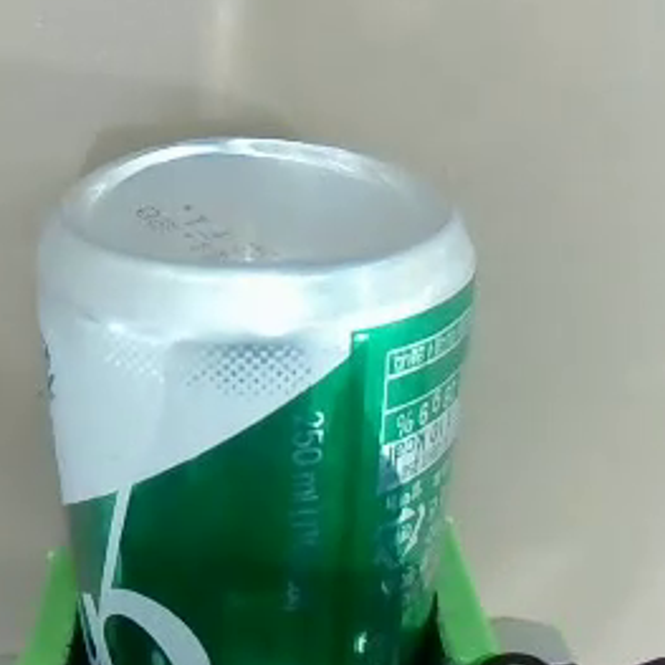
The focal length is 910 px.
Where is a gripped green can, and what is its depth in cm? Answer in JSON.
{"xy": [264, 549], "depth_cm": 9.7}
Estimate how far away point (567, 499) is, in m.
0.158
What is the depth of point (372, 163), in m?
0.118
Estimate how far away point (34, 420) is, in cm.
14.9
